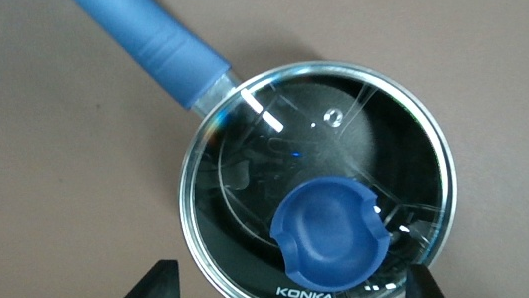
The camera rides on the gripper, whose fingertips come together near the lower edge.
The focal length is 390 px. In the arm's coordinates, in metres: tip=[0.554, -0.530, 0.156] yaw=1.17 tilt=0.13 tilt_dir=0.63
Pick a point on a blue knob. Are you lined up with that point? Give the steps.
Blue knob: at (330, 229)
Going straight down, the gripper lands at: (290, 258)
Gap right in the picture ≈ 0.020 m
Gap up in the picture ≈ 0.011 m
Picture right, in the arm's axes = (cos(yaw), sin(yaw)) = (cos(1.17), sin(1.17)) = (0.390, 0.921)
Picture up, in the arm's axes = (-sin(yaw), cos(yaw)) = (-0.921, 0.390)
Move = gap right * picture right + gap up * picture up = 0.020 * (0.390, 0.921) + 0.011 * (-0.921, 0.390) = (-0.002, 0.023) m
New position = tip + move = (0.554, -0.530) + (-0.002, 0.023) = (0.552, -0.507) m
Distance to move = sqrt((-0.002)^2 + 0.023^2) = 0.023 m
Lined up (within 0.02 m)? 0.023 >= 0.02, so no
